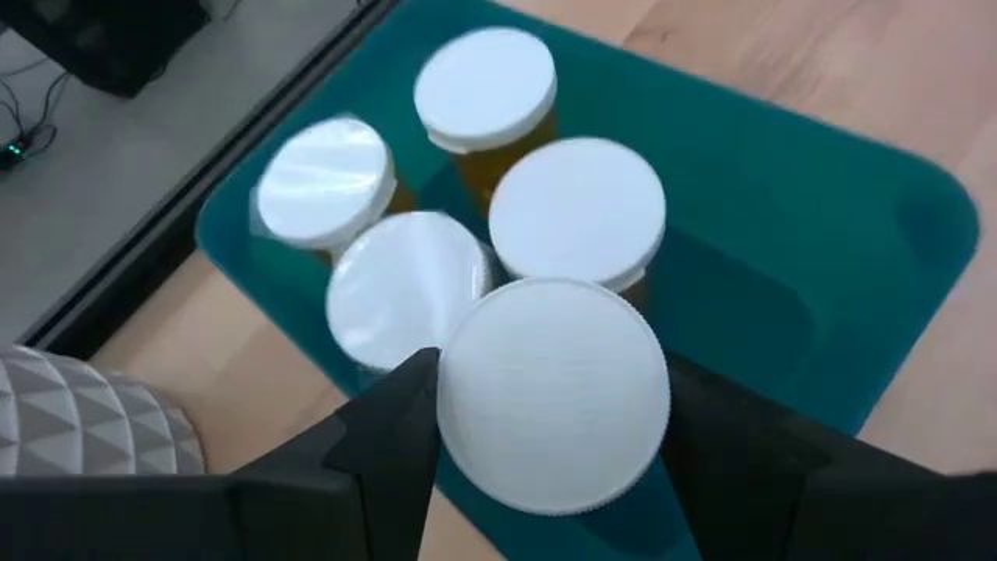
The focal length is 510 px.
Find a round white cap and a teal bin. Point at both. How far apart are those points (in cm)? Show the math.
Round white cap: pixel (577, 215), depth ≈ 12.6 cm
Teal bin: pixel (821, 232), depth ≈ 14.5 cm
Gap in the image plane ≈ 7.4 cm
Depth gap = 14.5 - 12.6 = 1.9 cm
Total distance = √(gap in the image plane² + depth gap²) = √(7.4² + 1.9²) = 7.6 cm
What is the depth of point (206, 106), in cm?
175.2
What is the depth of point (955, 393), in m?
0.149
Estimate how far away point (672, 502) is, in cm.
15.6
